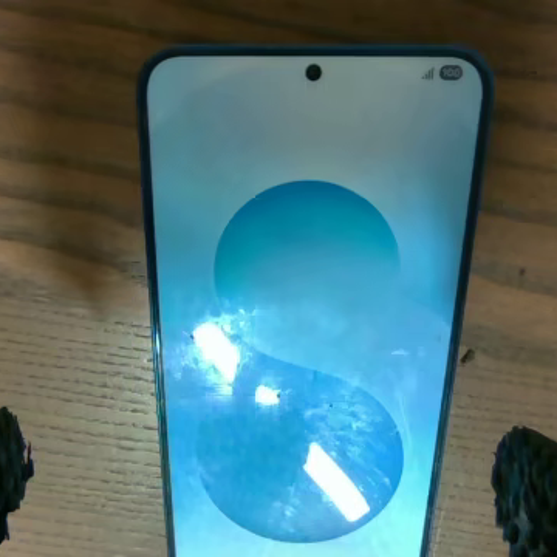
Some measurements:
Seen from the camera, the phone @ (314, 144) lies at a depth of 0.11 m.
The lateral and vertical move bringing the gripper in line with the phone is 0.01 m to the right and 0.05 m up.
